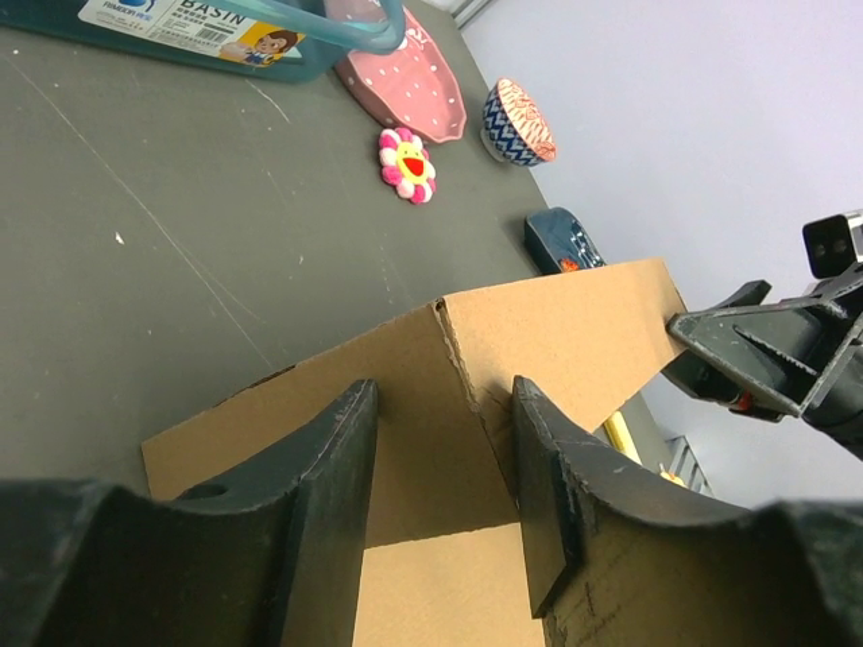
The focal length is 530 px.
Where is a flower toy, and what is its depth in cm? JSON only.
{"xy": [409, 171], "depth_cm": 47.1}
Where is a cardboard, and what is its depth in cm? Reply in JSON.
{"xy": [445, 582], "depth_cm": 33.8}
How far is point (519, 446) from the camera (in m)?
0.124
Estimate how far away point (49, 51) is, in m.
0.277
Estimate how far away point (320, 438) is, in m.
0.099
